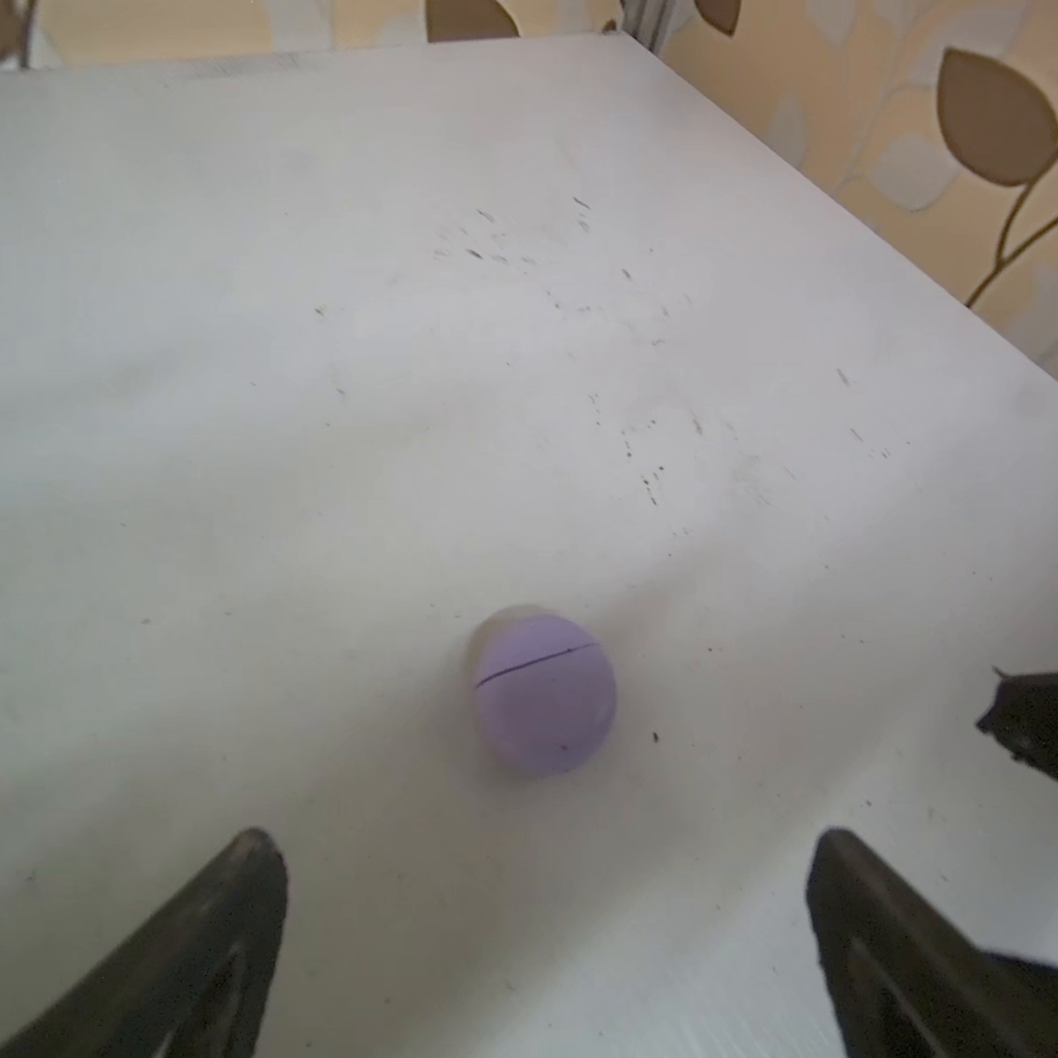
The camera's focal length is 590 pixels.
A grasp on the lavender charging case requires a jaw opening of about 5 cm.
